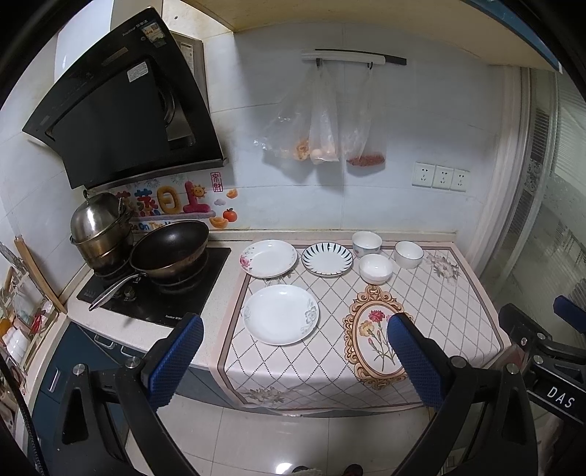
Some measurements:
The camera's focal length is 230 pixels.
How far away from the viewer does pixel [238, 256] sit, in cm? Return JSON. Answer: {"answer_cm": 84.2}
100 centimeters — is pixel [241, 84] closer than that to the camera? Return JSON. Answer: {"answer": true}
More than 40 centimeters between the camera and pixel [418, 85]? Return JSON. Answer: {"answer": true}
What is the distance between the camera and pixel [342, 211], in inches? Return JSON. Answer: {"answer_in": 32.7}
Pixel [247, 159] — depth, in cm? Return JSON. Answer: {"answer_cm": 72.9}
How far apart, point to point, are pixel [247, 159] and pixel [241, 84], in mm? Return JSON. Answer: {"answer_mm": 272}
